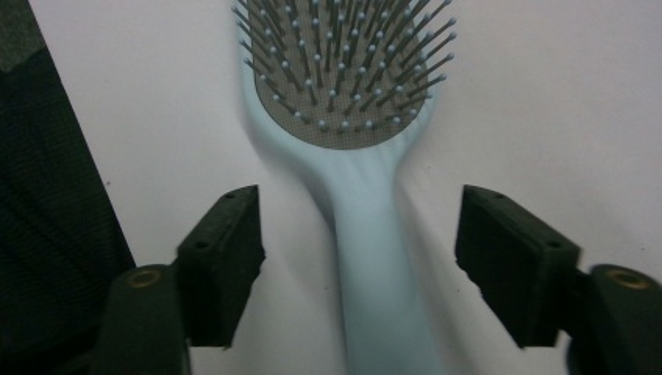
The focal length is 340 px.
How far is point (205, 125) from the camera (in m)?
0.136
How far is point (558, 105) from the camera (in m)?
0.143
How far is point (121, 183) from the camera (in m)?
0.128
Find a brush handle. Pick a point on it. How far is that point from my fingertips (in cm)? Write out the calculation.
Where the fingertips would meet: pixel (357, 207), depth ≈ 11.2 cm
Brush handle: pixel (392, 349), depth ≈ 11.1 cm
Ahead = object depth − fingertip depth = 11.1 − 11.2 = -0.1 cm
Right of the fingertips ≈ 1.2 cm
Down from the fingertips ≈ 4.7 cm
Straight-line distance = √(ahead² + right² + down²) = √((-0.1)² + 1.2² + 4.7²) = 4.9 cm
